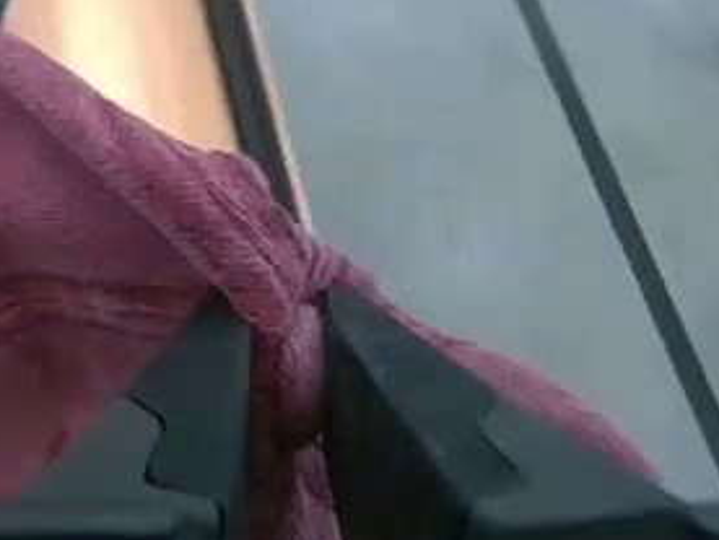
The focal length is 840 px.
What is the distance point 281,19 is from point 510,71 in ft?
1.830

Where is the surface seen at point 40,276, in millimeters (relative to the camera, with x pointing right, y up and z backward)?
(-45, -1, -114)

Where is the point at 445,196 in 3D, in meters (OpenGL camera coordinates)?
(0.163, 0.150, -1.751)

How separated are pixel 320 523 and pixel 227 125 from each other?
44.0cm

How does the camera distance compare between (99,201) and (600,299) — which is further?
(600,299)

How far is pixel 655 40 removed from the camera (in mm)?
2256

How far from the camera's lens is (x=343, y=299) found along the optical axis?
9.9cm

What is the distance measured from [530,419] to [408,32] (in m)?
1.873

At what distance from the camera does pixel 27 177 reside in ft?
0.359

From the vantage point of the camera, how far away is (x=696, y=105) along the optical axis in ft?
7.306

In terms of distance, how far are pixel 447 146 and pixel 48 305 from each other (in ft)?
5.639

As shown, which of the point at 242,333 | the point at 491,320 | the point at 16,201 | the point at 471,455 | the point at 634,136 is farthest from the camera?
the point at 634,136

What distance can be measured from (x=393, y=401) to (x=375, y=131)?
167.5 cm

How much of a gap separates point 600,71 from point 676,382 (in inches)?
29.17

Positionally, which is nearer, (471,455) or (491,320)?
(471,455)

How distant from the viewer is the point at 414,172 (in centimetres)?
173.5

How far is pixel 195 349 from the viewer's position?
3.24 inches

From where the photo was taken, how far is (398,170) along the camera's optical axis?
171.9cm

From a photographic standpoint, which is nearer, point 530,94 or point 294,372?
point 294,372

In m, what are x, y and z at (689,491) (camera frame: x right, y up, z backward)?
(0.597, -0.406, -1.771)

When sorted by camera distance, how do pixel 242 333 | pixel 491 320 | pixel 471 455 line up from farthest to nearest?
pixel 491 320, pixel 242 333, pixel 471 455

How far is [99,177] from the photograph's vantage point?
10.5cm

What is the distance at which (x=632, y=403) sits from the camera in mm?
1788
